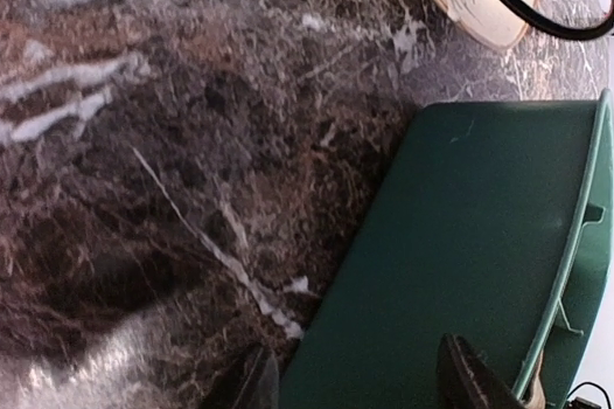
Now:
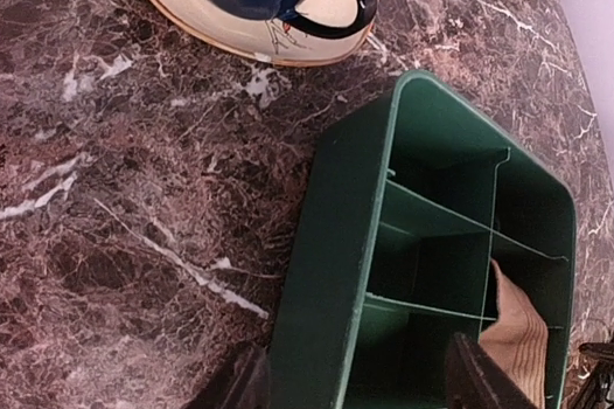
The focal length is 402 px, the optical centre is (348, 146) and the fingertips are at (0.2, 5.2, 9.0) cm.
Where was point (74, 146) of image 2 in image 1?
[122, 36]
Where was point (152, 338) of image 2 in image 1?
[175, 386]
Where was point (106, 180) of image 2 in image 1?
[165, 119]
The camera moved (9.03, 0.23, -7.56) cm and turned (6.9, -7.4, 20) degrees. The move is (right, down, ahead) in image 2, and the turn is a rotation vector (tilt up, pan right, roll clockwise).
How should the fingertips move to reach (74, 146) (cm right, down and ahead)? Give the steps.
Match in image 1: (122, 36)
Lens distortion: too large to triangulate
Estimated depth ≈ 17.1 cm
Right of the camera ≈ -13.9 cm
Down from the camera ≈ 0.0 cm
Offset = (right, down, depth) − fingertips = (-13.9, 0.0, 17.1) − (0.2, 5.2, 9.0) = (-14.1, -5.2, 8.1) cm
If I closed now, would that point be between the fingertips? no
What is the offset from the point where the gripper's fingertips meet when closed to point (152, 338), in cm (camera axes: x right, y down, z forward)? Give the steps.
Match in image 1: (175, 386)
Lens distortion: too large to triangulate
Estimated depth ≈ 17.4 cm
Right of the camera ≈ -10.1 cm
Down from the camera ≈ 9.9 cm
Offset = (right, down, depth) − fingertips = (-10.1, 9.9, 17.4) − (0.2, 5.2, 9.0) = (-10.3, 4.7, 8.4) cm
If I closed now, would that point be between the fingertips? no
